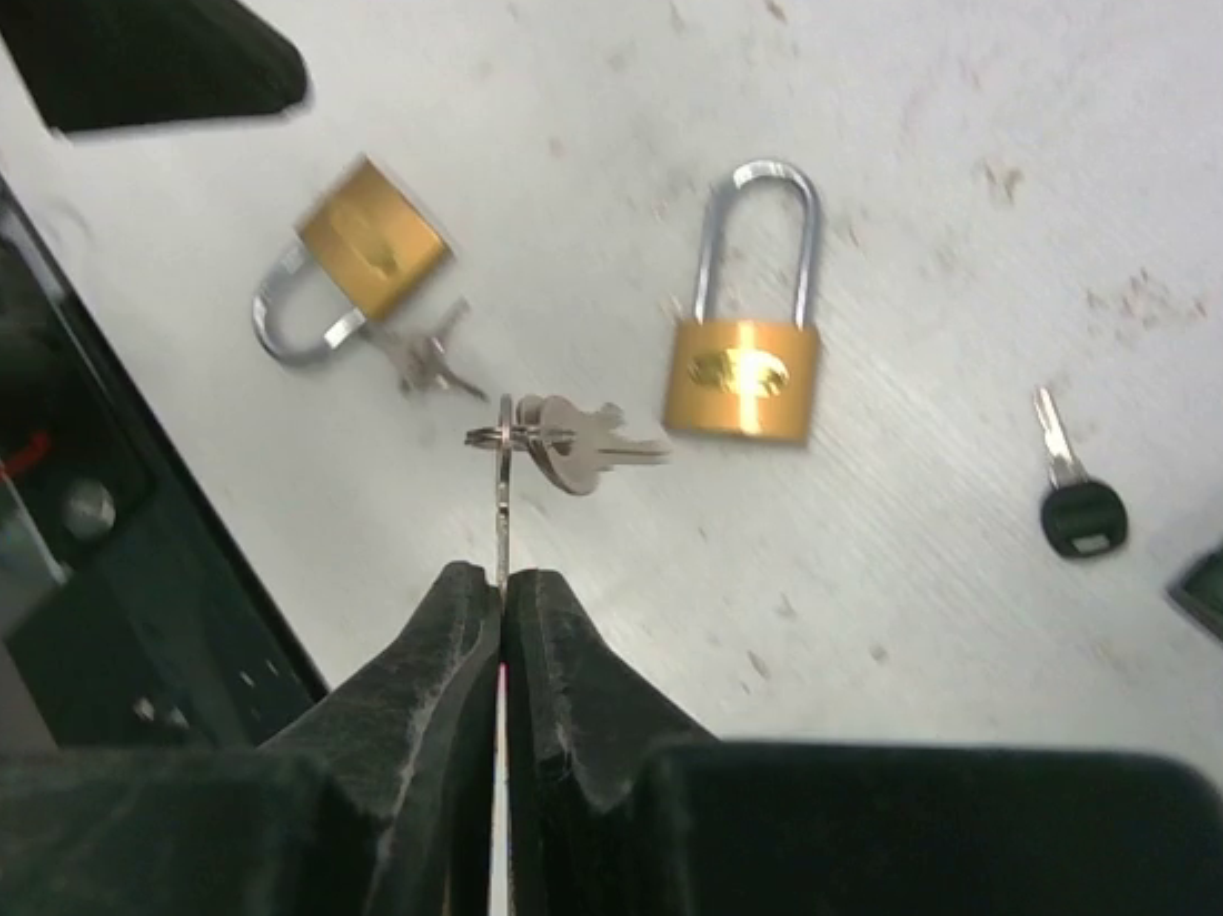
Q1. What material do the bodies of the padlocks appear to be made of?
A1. The bodies of the padlocks appear to be made of brass.

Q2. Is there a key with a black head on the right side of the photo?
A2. Yes, a key with a black head lies on the right side of the photo.

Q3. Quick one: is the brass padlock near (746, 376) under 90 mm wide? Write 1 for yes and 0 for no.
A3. 1

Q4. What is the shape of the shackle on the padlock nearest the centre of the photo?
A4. The shackle is shaped like an upside-down letter U.

